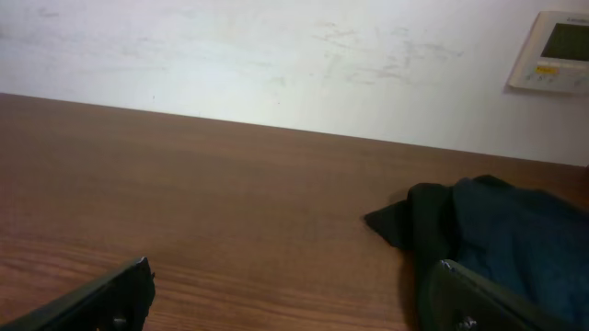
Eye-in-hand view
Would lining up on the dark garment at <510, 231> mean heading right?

yes

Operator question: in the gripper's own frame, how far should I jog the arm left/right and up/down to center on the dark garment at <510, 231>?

right: 22.2 cm, then down: 11.6 cm

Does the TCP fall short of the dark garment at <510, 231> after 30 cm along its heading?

no

